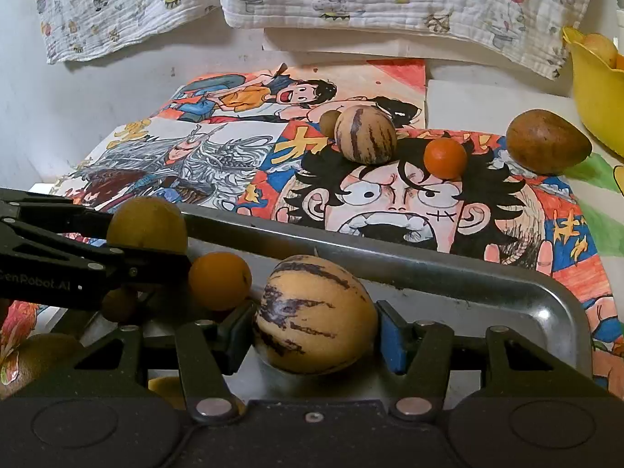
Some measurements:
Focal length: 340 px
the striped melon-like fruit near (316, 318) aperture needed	1.7 inches
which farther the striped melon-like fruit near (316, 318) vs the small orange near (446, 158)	the small orange
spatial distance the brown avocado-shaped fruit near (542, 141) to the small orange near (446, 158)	3.2 inches
